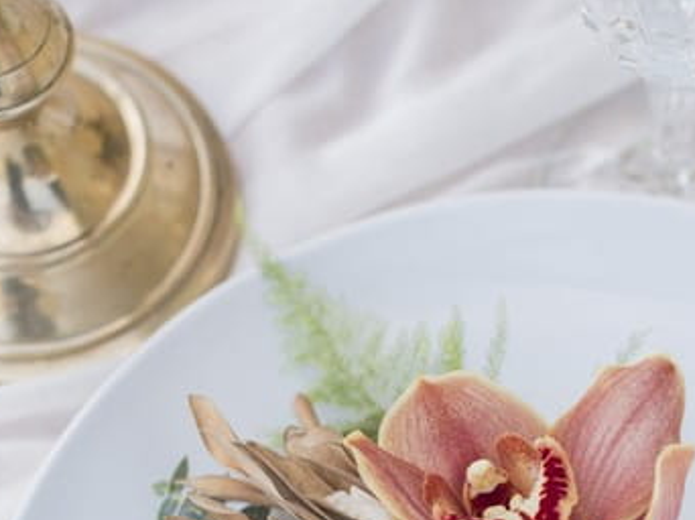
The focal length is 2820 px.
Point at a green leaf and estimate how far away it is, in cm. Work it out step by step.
Pixel: (360, 348)
Edges: (275, 319), (492, 378)
Apparent span = √((492 - 275)² + (378 - 319)²) = 225 px
Physical span ≈ 5.2 cm
Distance = focal length × physical span / apparent span = 2820 × 5.2 / 225 = 65.2 cm
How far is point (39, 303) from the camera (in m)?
0.703
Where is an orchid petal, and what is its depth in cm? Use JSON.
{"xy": [616, 453], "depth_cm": 56.9}
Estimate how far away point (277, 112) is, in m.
0.747
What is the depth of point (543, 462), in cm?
56.3
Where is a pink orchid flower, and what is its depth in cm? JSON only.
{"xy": [523, 498], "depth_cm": 56.3}
